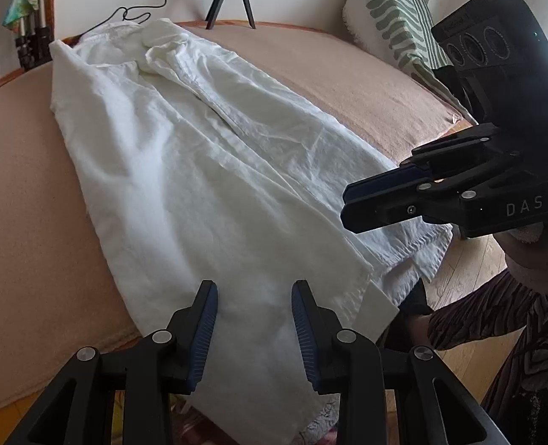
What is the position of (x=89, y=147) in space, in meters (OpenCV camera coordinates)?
(-0.131, -0.054, 0.145)

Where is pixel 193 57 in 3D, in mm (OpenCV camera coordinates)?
(-87, -184, 236)

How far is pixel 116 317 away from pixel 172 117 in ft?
0.499

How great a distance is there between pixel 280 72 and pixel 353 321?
0.324m

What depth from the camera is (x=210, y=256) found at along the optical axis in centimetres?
12.8

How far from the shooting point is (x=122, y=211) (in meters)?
0.124

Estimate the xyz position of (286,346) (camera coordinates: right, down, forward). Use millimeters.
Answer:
(6, 57, 110)

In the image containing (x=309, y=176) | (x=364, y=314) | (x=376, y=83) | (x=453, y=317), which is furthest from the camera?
(x=376, y=83)

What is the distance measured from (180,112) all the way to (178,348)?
0.628 feet

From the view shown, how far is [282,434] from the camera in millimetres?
88

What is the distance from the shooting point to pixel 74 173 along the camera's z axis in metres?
0.146

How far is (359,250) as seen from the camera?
0.148m

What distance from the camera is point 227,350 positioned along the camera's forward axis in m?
0.104

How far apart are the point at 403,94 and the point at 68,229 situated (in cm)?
55.6

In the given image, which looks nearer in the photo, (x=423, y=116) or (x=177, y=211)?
(x=177, y=211)

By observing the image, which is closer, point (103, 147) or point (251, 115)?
point (103, 147)

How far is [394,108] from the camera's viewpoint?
0.348 m

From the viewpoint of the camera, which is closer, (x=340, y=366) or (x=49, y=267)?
(x=340, y=366)

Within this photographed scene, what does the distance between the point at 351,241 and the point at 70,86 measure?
0.295m

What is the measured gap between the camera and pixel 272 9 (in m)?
0.585

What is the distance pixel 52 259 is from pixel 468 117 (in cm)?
91.3

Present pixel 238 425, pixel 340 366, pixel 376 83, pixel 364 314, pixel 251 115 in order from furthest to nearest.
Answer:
1. pixel 376 83
2. pixel 251 115
3. pixel 364 314
4. pixel 238 425
5. pixel 340 366

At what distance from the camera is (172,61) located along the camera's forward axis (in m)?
0.214
